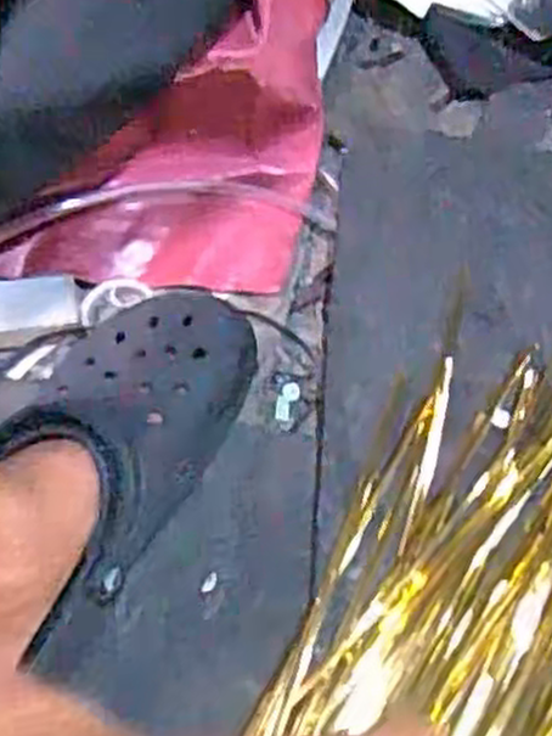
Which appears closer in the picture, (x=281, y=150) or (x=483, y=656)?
(x=483, y=656)

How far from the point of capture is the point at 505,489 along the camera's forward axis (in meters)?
0.549

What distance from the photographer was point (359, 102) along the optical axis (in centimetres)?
76.1

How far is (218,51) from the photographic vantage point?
0.673 meters

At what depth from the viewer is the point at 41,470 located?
491 millimetres

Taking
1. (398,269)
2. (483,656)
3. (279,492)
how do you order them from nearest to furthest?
(483,656), (279,492), (398,269)

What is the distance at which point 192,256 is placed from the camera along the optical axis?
655 mm

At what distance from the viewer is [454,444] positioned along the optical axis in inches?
22.21

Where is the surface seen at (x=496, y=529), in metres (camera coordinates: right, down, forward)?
(0.125, 0.090, 0.539)

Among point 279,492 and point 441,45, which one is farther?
point 441,45

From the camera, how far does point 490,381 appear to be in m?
0.579

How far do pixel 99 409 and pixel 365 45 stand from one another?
40.0cm

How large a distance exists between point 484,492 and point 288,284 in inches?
7.58

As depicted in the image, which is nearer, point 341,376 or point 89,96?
point 341,376

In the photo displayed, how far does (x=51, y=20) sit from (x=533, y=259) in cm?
36.0

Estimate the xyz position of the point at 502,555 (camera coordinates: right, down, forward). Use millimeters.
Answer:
(127, 104, 534)

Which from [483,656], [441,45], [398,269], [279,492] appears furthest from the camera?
[441,45]

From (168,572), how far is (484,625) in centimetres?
17.3

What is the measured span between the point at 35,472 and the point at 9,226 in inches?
9.47

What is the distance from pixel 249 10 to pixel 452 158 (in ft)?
0.595

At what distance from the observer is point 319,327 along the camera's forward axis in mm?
637

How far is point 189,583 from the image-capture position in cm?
54.4

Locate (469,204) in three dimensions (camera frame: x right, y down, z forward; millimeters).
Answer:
(139, -117, 670)
